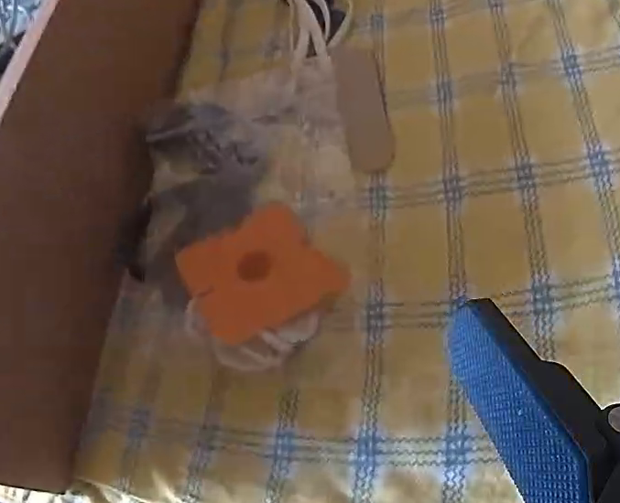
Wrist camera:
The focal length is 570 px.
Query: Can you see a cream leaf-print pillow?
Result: No.
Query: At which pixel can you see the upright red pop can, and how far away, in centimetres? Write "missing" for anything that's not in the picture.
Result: missing
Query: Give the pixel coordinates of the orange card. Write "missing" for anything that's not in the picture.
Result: [259, 268]
